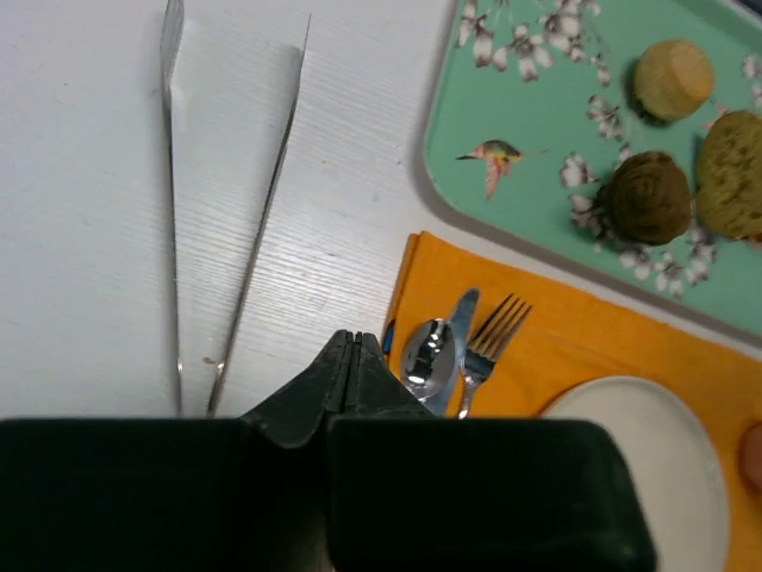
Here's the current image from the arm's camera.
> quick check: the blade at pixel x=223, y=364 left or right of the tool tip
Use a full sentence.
The blade at pixel x=223, y=364 lies to the gripper's left.
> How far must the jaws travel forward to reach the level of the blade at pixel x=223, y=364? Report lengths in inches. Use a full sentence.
The approach-axis offset between the TCP and the blade at pixel x=223, y=364 is 2.4 inches.
